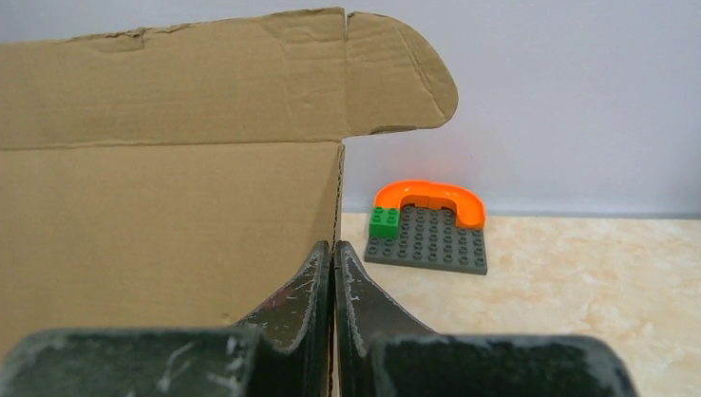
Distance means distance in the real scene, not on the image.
Euclidean distance the point at (x=380, y=221) to the point at (x=197, y=175)	11.0 inches
distance between the point at (x=690, y=312) and the point at (x=443, y=27)	14.1 inches
more remote of the point at (x=577, y=139) and the point at (x=677, y=298)	The point at (x=577, y=139)
the point at (x=443, y=27) depth estimate	16.4 inches
the point at (x=690, y=312) depth (from camera)	15.0 inches
the point at (x=380, y=221) camera range	18.0 inches
depth of the point at (x=452, y=133)	19.1 inches
the point at (x=197, y=175) z distance from camera	8.0 inches
